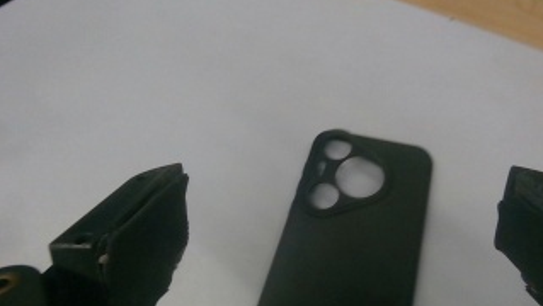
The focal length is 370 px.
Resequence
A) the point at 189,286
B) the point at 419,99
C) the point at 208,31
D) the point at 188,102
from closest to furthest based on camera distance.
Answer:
the point at 189,286 < the point at 419,99 < the point at 188,102 < the point at 208,31

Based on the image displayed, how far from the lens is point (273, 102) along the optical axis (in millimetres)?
279

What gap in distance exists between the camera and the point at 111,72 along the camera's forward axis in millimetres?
329

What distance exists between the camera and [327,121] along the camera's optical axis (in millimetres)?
261

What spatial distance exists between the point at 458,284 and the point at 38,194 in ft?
0.90

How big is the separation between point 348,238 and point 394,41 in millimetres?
178

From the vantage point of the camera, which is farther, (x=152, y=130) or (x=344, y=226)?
(x=152, y=130)

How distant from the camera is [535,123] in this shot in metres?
0.23

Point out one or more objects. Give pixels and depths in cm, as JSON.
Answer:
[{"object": "case", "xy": [353, 250], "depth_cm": 19.7}]

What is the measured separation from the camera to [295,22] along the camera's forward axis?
0.33 meters

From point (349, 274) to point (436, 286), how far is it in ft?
0.15

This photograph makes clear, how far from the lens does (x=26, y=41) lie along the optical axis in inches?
14.68

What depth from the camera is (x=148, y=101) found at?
0.30 meters

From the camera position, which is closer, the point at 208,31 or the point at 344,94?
the point at 344,94

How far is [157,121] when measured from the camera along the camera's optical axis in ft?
0.94

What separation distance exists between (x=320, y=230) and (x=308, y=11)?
0.704 feet

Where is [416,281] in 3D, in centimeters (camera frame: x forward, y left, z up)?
(18.4, -7.5, -6.7)

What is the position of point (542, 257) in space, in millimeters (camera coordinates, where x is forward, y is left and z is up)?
(70, -56, -22)
